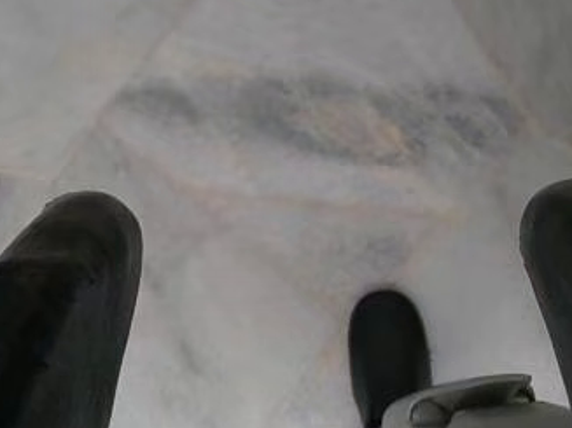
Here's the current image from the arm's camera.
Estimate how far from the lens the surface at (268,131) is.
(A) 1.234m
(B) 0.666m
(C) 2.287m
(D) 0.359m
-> B
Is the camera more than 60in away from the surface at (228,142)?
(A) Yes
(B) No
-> B
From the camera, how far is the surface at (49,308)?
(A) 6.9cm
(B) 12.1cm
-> A
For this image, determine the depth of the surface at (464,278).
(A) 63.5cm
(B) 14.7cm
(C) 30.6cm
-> A
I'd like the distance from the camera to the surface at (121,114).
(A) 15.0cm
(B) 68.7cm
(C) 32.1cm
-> B
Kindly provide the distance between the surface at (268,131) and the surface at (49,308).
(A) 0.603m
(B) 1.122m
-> A
